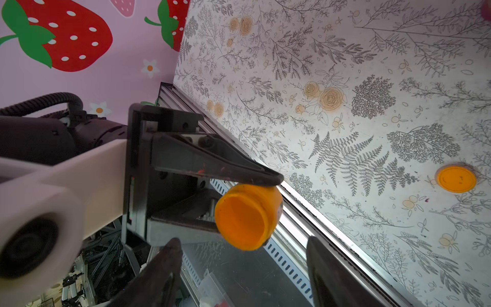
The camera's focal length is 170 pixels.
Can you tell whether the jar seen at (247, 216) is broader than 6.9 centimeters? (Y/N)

N

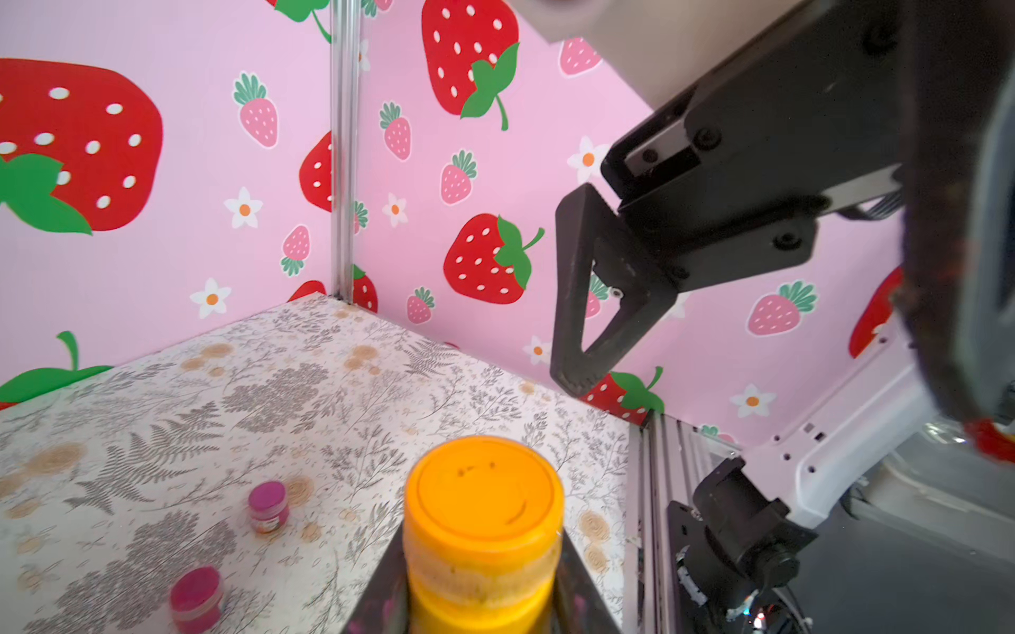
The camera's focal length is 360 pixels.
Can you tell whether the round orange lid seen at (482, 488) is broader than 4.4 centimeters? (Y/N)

N

